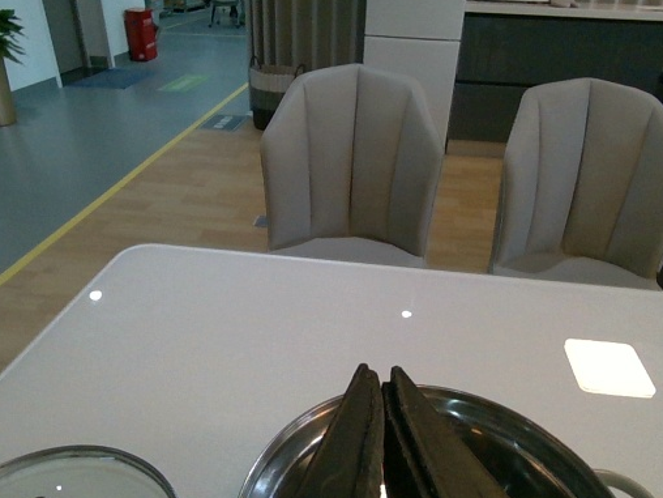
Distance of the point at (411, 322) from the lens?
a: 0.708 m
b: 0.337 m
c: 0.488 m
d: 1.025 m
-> a
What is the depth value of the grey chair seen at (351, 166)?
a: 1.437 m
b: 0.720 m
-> a
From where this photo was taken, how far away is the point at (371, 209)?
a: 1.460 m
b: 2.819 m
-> a
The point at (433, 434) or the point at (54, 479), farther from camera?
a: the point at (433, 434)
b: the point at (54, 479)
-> b
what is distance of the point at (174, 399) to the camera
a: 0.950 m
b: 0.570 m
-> b
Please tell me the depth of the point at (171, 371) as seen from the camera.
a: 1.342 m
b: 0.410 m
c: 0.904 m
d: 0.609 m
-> d
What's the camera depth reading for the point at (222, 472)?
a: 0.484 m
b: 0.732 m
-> a
